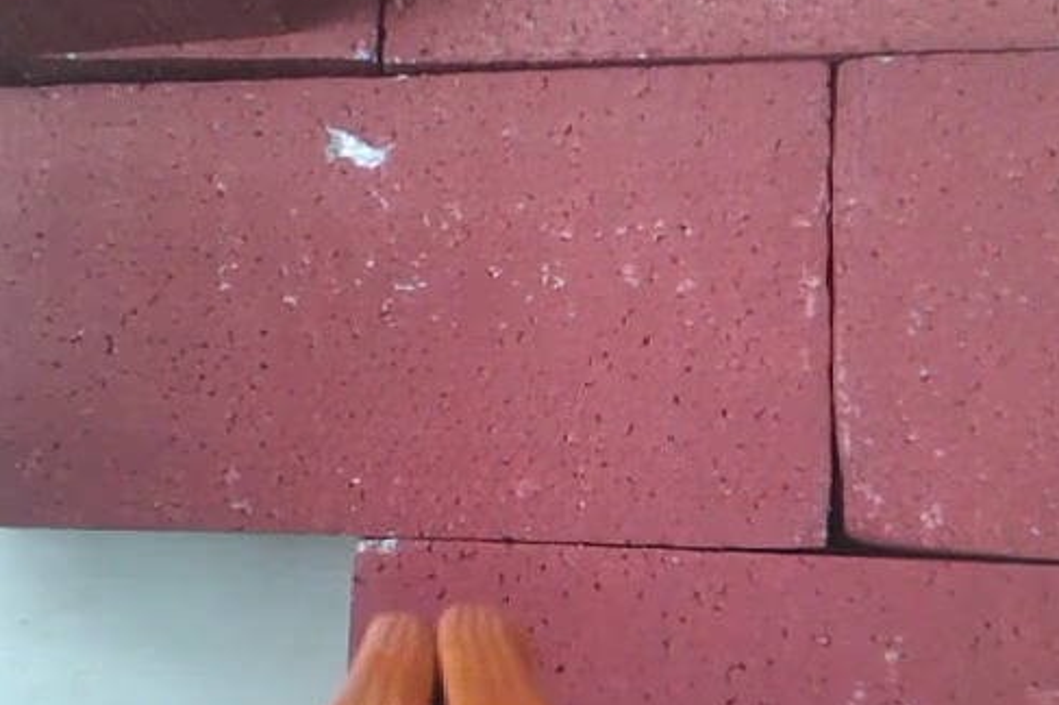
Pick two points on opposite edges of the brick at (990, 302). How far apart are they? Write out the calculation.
Real size: about 11.4 cm
Edges: (990, 57), (990, 551)
Size in the image = 551 - 57 = 494 px
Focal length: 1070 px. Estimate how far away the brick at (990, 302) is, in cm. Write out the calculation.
Depth = focal length * real size / size in the image = 1070 * 11.4 / 494 = 24.7 cm
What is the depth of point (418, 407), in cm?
26.6
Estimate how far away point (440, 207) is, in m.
0.271
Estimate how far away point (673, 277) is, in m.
0.260
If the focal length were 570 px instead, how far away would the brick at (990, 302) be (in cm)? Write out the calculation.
Depth = focal length * real size / size in the image = 570 * 11.4 / 494 = 13.2 cm
